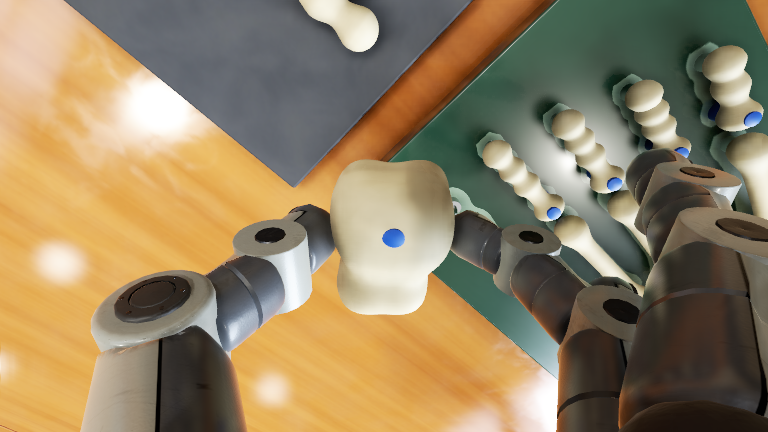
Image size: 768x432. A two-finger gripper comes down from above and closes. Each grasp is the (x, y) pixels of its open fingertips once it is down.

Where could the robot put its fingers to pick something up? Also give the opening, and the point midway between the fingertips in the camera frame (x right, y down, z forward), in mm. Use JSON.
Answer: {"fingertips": [[493, 193], [541, 153]], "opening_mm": 39, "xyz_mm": [86, -27, 234]}

